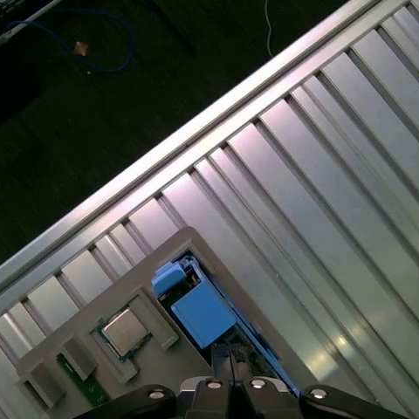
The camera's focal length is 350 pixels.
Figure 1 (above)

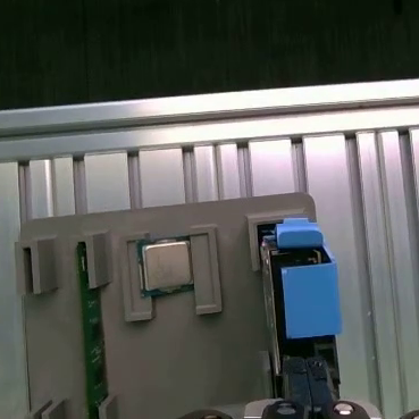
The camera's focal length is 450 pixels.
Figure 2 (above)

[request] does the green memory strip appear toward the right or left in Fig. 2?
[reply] Left.
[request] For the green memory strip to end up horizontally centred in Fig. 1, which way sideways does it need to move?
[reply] Right.
